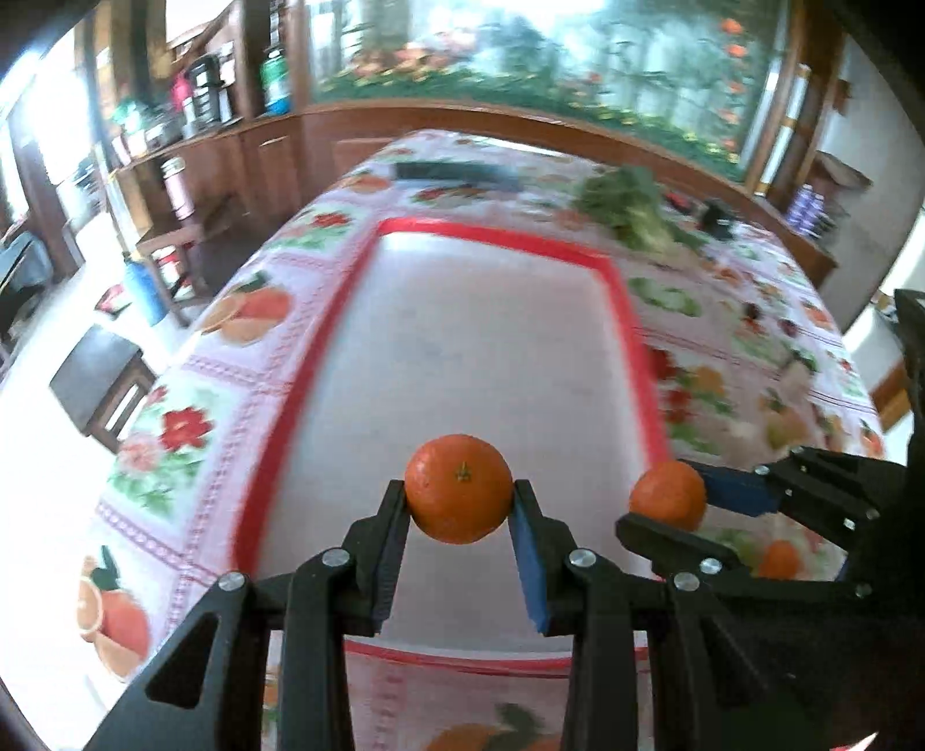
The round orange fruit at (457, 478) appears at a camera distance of 10.4 centimetres.
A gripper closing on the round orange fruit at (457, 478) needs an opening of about 3.4 centimetres.
